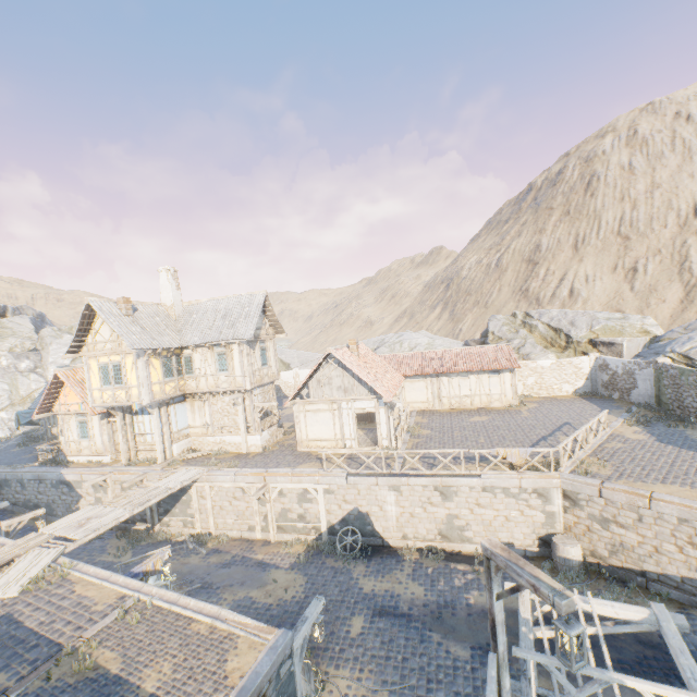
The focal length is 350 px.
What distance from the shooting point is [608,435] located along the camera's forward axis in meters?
18.3

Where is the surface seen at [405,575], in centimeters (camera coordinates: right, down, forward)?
(232, 923, 1416)

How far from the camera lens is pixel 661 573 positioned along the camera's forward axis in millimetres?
11984

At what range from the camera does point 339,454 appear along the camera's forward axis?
64.4ft

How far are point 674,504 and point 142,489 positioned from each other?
853 inches

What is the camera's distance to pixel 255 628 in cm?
824

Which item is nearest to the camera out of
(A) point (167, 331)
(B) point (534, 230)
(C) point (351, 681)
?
(C) point (351, 681)

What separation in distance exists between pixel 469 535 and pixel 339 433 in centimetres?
835

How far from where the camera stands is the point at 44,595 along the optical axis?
1022 cm

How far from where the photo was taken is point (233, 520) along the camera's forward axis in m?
18.3

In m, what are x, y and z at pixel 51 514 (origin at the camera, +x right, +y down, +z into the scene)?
(-18.49, 10.35, 21.72)

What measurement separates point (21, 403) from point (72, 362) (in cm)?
708

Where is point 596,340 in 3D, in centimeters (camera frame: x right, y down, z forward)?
(2024, -67, 2847)

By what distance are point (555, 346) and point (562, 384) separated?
4968 mm

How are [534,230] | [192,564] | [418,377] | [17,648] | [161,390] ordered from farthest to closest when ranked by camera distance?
[534,230], [418,377], [161,390], [192,564], [17,648]

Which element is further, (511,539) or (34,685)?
(511,539)

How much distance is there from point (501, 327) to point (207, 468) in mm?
31059

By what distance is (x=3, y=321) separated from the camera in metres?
49.3

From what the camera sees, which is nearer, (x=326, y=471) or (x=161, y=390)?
(x=326, y=471)

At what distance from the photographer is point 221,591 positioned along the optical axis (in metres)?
14.3

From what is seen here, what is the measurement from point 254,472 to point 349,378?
6.99 m

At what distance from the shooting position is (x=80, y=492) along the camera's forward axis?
20984 millimetres

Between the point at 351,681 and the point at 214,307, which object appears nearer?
the point at 351,681
